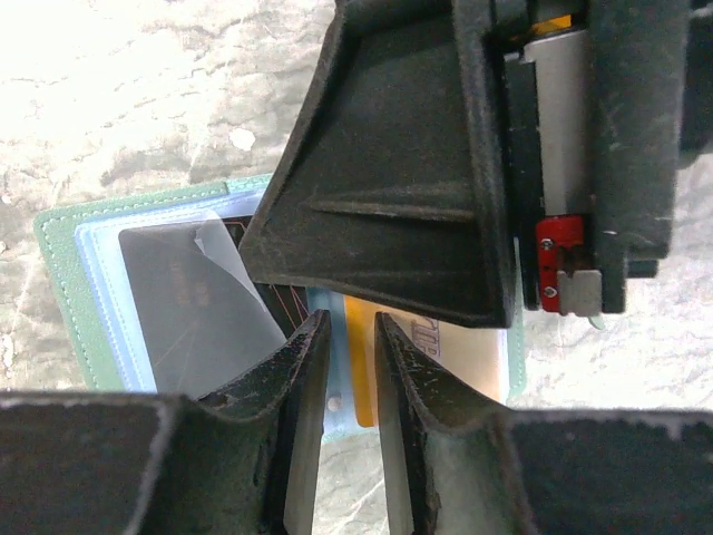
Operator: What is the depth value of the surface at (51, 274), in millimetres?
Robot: I'd say 142 mm.
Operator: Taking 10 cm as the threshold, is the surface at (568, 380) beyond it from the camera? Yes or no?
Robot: yes
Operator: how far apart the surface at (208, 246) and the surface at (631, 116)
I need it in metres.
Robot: Estimated: 0.124 m.
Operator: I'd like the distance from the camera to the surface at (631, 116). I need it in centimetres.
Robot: 5.7 cm.
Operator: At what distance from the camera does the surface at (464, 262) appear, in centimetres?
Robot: I'd say 9.4 cm.
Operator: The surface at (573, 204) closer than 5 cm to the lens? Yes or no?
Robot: no
